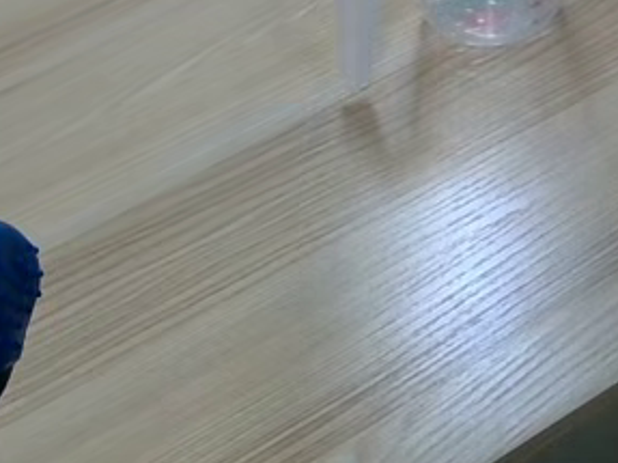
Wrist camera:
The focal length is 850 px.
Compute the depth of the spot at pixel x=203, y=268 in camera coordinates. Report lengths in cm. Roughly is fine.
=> 38
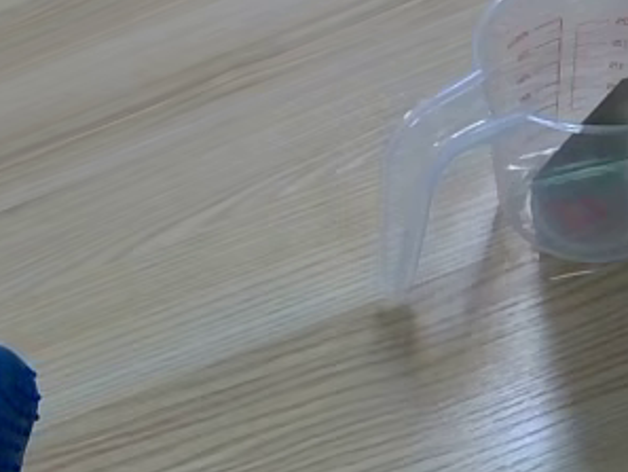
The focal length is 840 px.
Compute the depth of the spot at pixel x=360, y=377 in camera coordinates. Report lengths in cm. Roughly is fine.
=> 33
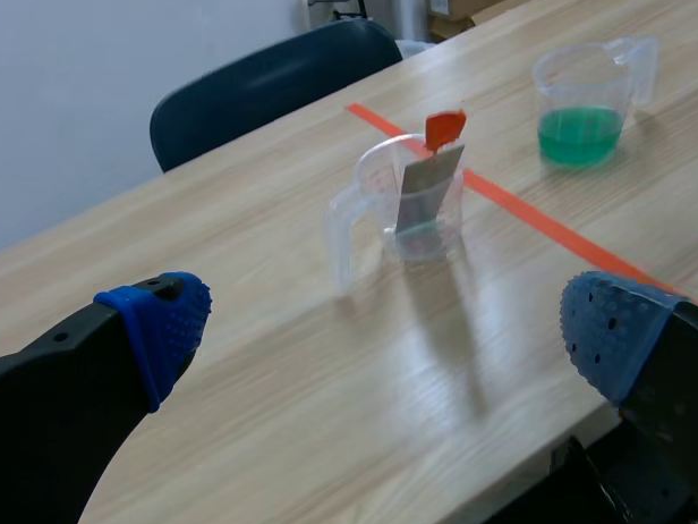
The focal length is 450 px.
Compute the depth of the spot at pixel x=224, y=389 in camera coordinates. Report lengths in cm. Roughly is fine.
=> 36
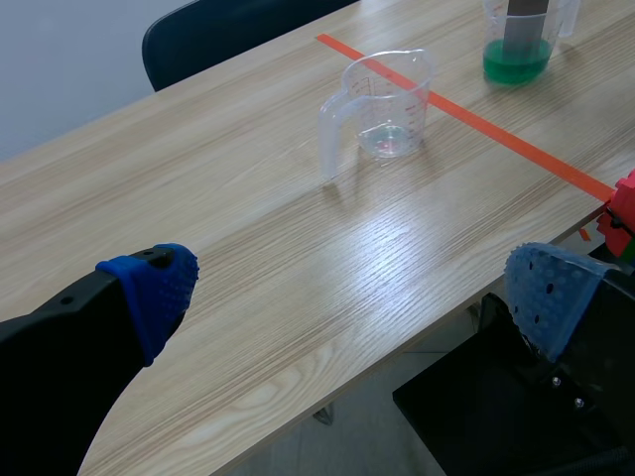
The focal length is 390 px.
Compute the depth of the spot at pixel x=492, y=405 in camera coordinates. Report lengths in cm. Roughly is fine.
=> 47
